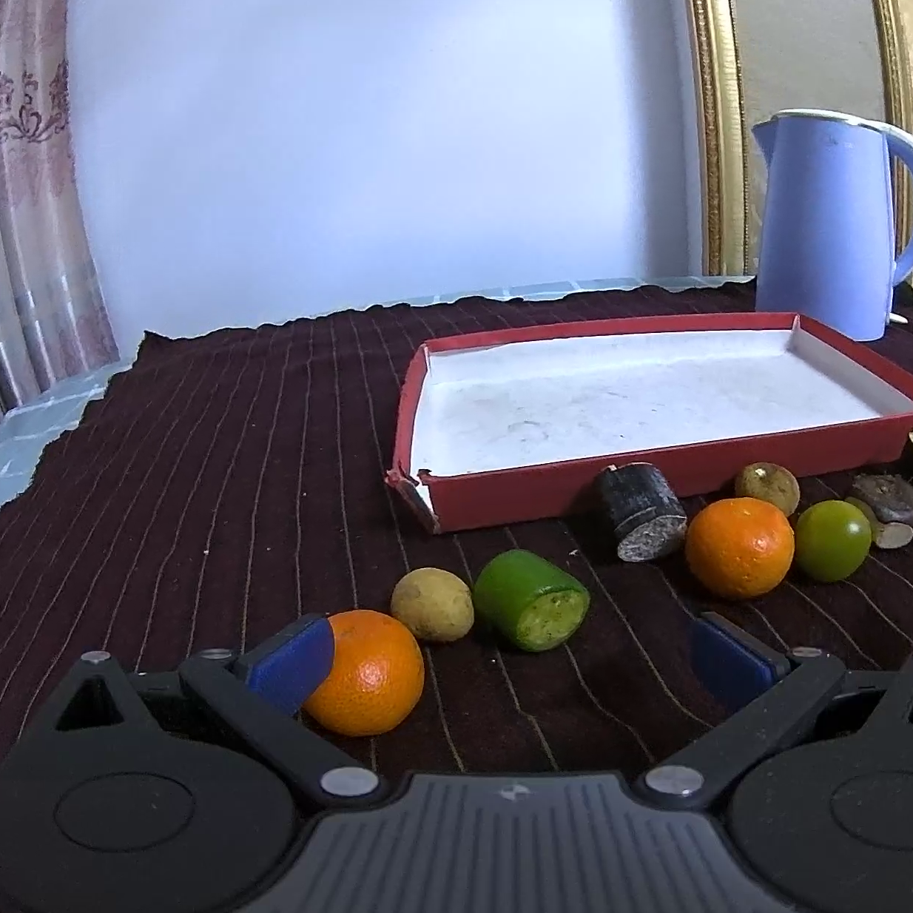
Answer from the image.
In the picture, is the green fruit @ 833,532 further left or further right than the red-rimmed tray @ 508,425?
right

Which is it for the yellowish fruit @ 430,599 to reach the red-rimmed tray @ 508,425: farther from the camera, or closer to it?
farther

Image question: is the yellowish fruit @ 430,599 up or down from the red-rimmed tray @ 508,425?
down

From the camera's view, to reach the red-rimmed tray @ 508,425, which way must the dark striped cloth @ 212,502 travel horizontally?
right

